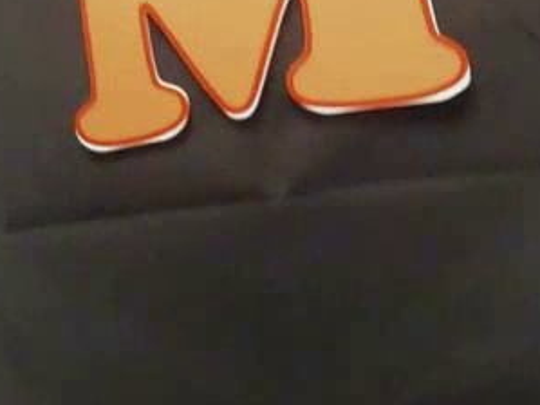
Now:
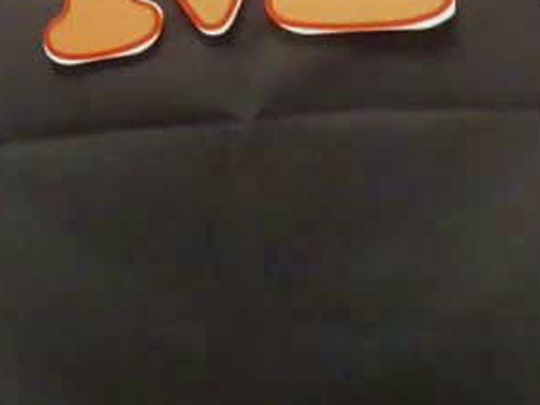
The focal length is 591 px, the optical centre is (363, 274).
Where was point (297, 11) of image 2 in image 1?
[318, 91]
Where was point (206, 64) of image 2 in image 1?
[235, 144]
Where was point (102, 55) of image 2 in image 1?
[134, 141]
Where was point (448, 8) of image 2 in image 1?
[463, 77]
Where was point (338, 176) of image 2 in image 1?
[372, 242]
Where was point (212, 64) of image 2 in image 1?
[241, 144]
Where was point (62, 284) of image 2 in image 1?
[117, 350]
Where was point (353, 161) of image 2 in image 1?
[384, 228]
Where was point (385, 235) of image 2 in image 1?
[421, 294]
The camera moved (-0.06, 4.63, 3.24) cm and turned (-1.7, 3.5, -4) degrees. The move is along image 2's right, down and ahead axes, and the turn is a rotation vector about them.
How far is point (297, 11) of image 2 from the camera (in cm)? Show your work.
In image 1: (318, 91)
Lens distortion: too large to triangulate
Estimated depth ≈ 42.5 cm
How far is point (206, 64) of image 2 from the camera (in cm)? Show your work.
In image 1: (235, 144)
Lens distortion: too large to triangulate
Estimated depth ≈ 45.0 cm
